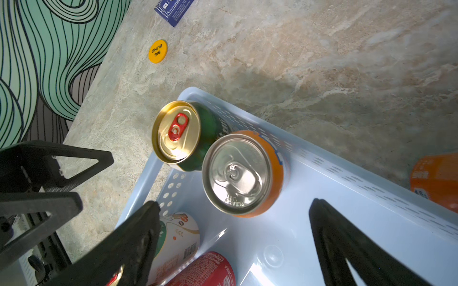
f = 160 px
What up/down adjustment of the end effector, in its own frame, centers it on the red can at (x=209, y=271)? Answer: down 11.8 centimetres
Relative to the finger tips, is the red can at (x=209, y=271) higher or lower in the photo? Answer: lower
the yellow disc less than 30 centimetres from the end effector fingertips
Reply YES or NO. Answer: NO
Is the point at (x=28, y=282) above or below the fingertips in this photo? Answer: below
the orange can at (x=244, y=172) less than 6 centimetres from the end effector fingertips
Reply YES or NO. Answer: YES
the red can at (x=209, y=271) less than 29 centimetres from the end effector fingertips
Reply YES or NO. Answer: YES
